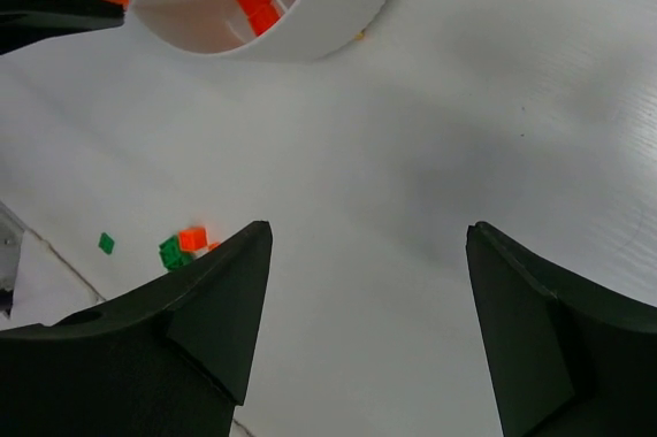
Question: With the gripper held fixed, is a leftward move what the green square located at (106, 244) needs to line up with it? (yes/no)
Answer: no

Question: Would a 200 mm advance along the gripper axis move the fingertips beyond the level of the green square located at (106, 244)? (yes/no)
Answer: yes

